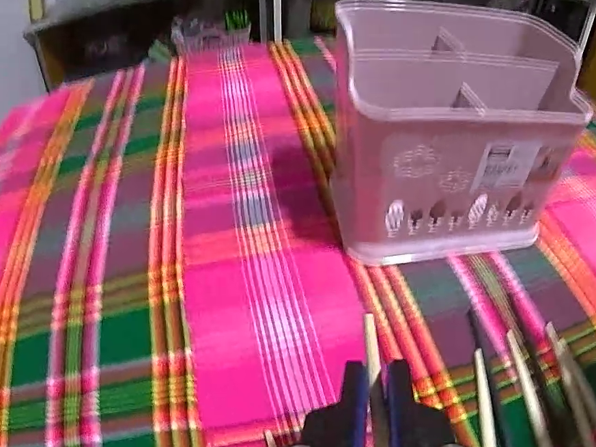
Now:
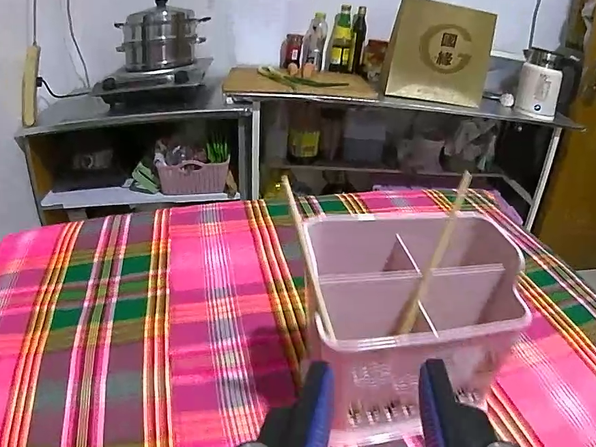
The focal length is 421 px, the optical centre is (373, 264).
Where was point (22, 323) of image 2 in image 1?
[26, 179]
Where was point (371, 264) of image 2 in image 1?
[410, 58]
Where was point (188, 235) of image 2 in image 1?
[206, 71]
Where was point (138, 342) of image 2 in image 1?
[148, 172]
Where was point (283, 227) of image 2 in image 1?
[310, 60]
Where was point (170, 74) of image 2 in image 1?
out of view
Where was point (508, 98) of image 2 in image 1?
out of view
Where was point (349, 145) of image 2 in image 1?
hidden
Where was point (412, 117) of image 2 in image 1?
out of view
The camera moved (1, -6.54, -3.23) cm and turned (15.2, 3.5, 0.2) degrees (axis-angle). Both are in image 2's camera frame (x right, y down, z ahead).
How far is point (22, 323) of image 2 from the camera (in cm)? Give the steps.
Same point in image 1: (26, 179)
Lens distortion: too large to triangulate
Depth by eye ~ 32.1 cm
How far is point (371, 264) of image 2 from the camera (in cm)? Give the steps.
Same point in image 1: (410, 58)
Lens distortion: too large to triangulate
Depth by eye ~ 31.9 cm
